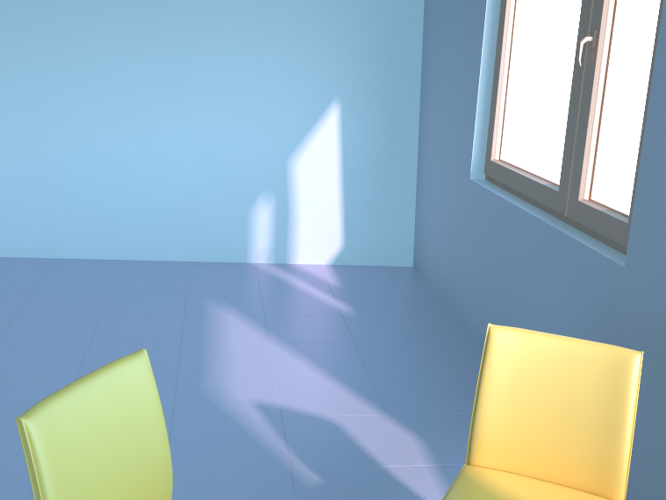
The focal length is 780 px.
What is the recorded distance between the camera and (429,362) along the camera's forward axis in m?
3.37

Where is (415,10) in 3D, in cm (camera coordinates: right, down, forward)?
(49, -142, 459)

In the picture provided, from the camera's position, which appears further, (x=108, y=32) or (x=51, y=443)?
(x=108, y=32)

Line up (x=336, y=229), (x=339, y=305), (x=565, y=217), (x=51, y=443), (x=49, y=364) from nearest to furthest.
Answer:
(x=51, y=443), (x=565, y=217), (x=49, y=364), (x=339, y=305), (x=336, y=229)

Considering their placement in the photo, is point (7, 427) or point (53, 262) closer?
point (7, 427)

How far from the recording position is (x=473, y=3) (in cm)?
371

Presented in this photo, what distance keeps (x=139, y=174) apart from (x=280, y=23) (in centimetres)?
120

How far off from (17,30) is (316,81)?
169 centimetres

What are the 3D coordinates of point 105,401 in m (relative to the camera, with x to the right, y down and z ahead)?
(-0.43, 0.29, 1.47)

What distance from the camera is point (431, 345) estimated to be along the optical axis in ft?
11.7

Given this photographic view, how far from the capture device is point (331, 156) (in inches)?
182

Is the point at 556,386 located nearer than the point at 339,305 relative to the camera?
Yes

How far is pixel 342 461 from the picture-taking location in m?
2.55

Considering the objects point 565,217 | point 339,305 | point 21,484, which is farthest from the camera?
point 339,305

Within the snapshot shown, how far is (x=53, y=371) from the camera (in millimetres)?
3091

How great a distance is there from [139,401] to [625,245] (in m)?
1.60

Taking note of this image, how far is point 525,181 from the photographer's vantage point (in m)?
3.22

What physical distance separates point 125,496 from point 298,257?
10.7 feet

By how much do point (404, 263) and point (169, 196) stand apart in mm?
1469

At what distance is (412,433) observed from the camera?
109 inches

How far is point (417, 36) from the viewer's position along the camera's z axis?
15.1ft

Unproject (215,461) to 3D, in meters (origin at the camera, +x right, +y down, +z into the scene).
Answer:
(-0.38, 0.68, 2.51)

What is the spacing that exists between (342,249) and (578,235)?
217 centimetres
